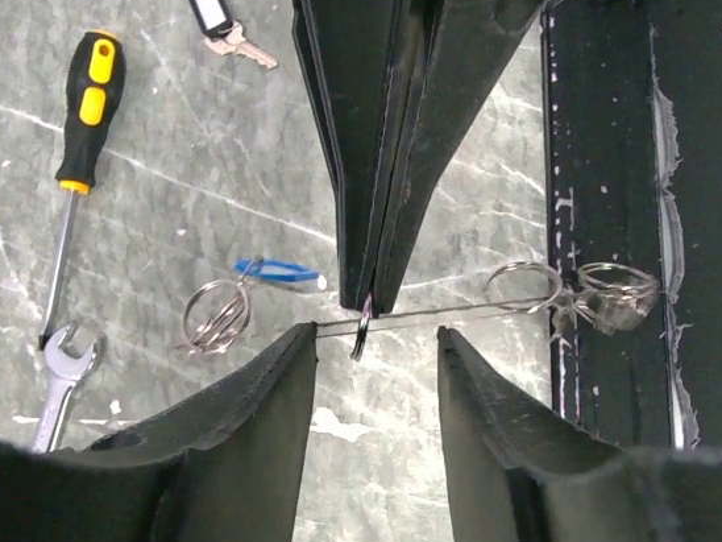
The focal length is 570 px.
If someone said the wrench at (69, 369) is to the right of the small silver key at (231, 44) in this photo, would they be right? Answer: No.
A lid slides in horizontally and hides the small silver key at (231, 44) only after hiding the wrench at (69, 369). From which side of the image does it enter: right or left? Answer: Left.
